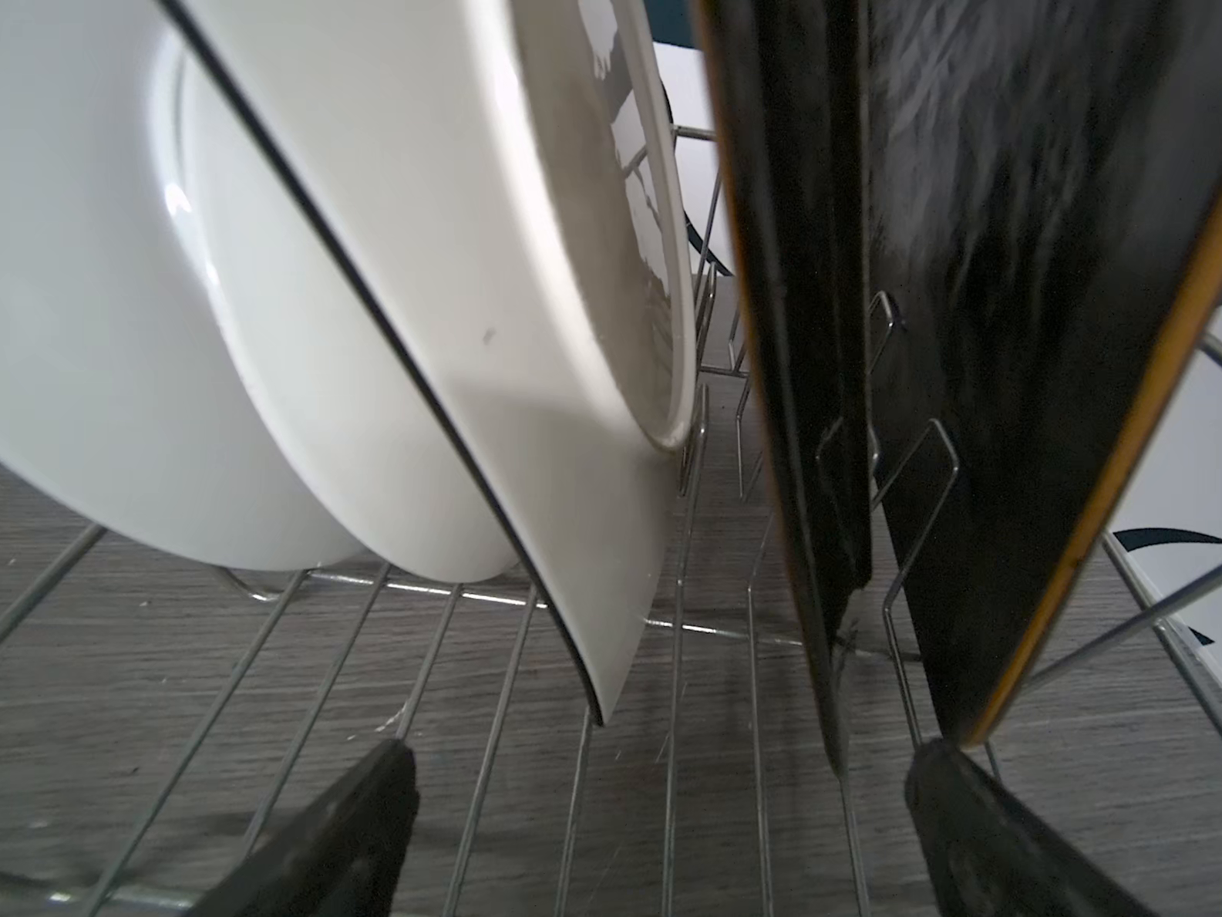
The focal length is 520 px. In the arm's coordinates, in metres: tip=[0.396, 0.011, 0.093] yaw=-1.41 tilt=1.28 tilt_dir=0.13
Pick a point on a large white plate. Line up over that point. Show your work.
Large white plate: pixel (107, 406)
Spot straight below the gripper: (635, 871)
Gap right in the image: about -0.113 m
Gap up in the image: about 0.050 m
Image right, in the arm's axes = (cos(yaw), sin(yaw)) = (cos(-1.41), sin(-1.41)) = (0.160, -0.987)
Image up, in the arm's axes = (-sin(yaw), cos(yaw)) = (0.987, 0.160)
Move = gap right * image right + gap up * image up = -0.113 * (0.160, -0.987) + 0.050 * (0.987, 0.160) = (0.031, 0.120) m
Goal = tip + move = (0.396, 0.011) + (0.031, 0.120) = (0.427, 0.131) m
Distance to move = sqrt(0.031^2 + 0.120^2) = 0.124 m
Already lined up (within 0.02 m)? 0.124 >= 0.02, so no
